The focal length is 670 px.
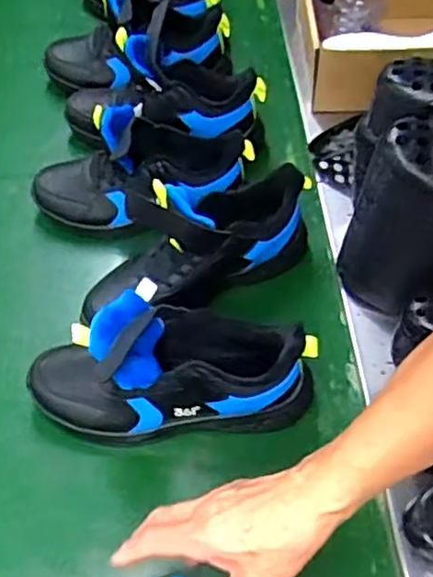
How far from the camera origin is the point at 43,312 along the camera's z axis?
797 mm

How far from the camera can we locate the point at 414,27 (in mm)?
1064

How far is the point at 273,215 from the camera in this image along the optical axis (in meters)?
0.758

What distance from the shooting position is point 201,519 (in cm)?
47.9

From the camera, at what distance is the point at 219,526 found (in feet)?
1.532

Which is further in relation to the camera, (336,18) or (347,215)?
(336,18)

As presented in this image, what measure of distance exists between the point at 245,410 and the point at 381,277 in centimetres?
19.0

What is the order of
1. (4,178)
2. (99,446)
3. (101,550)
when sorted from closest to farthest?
(101,550) → (99,446) → (4,178)

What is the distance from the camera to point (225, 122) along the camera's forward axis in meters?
0.890

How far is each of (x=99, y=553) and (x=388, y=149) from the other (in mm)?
455

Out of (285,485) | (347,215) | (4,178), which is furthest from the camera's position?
(4,178)

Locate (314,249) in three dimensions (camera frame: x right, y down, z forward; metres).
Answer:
(0.124, -0.048, 0.850)

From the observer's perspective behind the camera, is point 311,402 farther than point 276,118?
No

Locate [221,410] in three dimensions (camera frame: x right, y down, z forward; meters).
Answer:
(0.005, 0.121, 0.660)

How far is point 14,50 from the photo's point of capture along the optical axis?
3.620 feet

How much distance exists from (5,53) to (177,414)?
28.88 inches

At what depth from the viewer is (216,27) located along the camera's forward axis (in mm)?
979

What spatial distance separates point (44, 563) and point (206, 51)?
0.713 metres

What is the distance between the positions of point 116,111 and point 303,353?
0.348m

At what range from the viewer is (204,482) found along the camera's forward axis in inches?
26.15

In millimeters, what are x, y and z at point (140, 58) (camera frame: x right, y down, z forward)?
(-93, -280, 844)

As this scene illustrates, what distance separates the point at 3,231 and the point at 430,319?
551 mm

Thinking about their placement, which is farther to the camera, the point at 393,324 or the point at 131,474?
the point at 393,324
